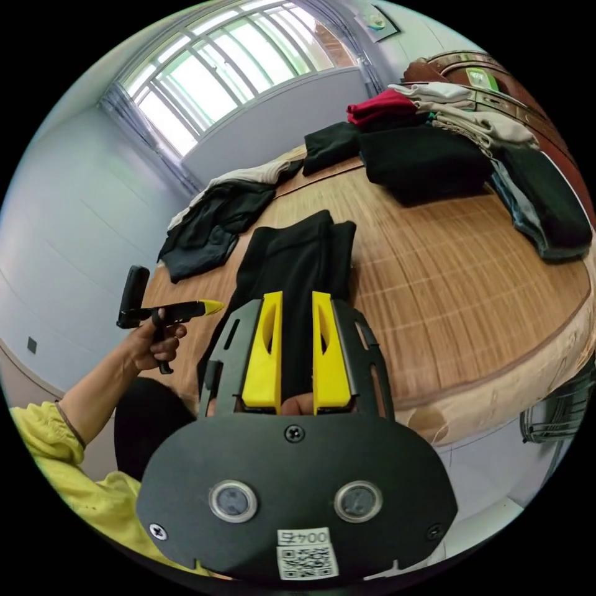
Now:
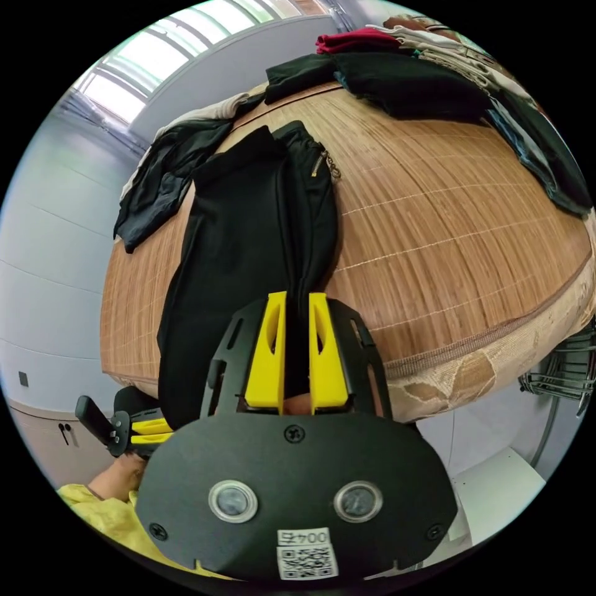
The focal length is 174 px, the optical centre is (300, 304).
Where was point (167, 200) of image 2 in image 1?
[217, 251]
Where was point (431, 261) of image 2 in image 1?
[403, 338]
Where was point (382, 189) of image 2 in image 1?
[378, 280]
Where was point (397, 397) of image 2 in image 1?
hidden
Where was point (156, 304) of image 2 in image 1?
[198, 336]
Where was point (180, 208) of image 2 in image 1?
[227, 261]
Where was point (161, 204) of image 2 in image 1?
[210, 253]
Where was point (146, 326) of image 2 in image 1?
[186, 351]
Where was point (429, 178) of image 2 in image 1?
[417, 269]
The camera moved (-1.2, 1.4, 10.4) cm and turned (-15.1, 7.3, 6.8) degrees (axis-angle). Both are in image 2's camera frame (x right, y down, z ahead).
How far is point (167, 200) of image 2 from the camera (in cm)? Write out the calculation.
Same point in image 1: (217, 251)
Lens distortion: too large to triangulate
Depth ~ 37.1 cm
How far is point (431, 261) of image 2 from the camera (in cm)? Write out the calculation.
Same point in image 1: (403, 338)
Lens distortion: too large to triangulate
Depth ~ 14.6 cm
